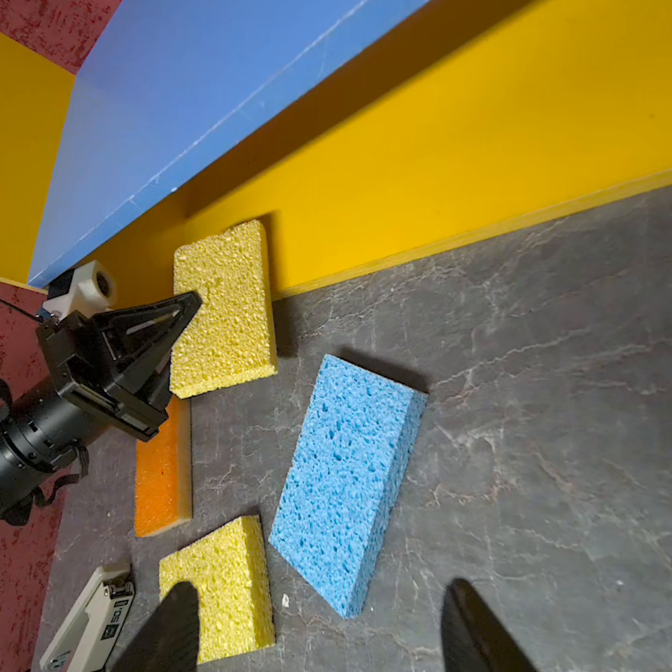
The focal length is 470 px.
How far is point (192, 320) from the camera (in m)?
0.352
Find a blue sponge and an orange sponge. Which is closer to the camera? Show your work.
Blue sponge: at (360, 425), depth ≈ 27.1 cm
Orange sponge: at (169, 466), depth ≈ 41.1 cm
Depths: 27.1 < 41.1
Closer to the camera: blue sponge
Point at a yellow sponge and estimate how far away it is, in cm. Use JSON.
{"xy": [220, 563], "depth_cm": 33.4}
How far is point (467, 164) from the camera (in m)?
0.256
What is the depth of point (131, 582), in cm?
45.4
